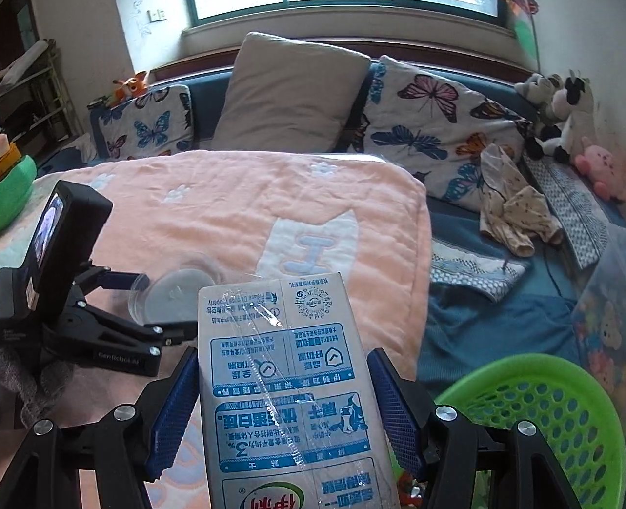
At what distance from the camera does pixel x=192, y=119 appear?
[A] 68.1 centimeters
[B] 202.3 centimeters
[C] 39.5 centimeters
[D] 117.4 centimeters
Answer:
D
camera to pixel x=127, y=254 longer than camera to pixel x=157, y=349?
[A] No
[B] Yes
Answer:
B
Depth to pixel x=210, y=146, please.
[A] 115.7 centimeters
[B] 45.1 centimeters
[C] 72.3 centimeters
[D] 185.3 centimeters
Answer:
A
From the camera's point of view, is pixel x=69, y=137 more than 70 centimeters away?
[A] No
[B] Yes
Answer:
B
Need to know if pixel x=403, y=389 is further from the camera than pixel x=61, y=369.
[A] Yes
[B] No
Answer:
B
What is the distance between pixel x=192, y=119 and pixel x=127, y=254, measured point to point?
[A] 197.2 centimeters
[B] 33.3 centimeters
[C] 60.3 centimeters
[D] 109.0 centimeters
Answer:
D
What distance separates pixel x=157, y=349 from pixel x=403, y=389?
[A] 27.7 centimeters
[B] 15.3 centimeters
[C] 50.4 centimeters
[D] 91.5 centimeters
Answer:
B
